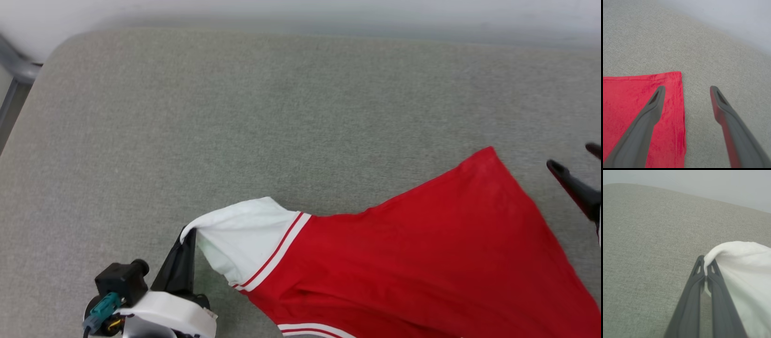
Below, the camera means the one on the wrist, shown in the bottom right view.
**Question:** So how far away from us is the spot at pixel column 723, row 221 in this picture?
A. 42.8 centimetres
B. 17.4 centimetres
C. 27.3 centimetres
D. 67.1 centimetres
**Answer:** C. 27.3 centimetres

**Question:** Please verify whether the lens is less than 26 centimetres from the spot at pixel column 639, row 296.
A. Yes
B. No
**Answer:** A. Yes

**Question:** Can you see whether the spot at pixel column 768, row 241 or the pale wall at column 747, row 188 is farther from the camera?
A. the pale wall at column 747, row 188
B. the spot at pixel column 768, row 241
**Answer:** A. the pale wall at column 747, row 188

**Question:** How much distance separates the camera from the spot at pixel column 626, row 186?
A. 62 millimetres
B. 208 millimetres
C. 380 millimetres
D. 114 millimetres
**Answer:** C. 380 millimetres

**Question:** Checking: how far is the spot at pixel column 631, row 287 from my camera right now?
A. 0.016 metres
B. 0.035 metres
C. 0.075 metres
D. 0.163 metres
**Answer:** D. 0.163 metres

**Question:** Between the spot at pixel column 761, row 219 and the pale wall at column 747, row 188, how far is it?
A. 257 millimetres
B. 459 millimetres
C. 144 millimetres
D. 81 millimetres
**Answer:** A. 257 millimetres

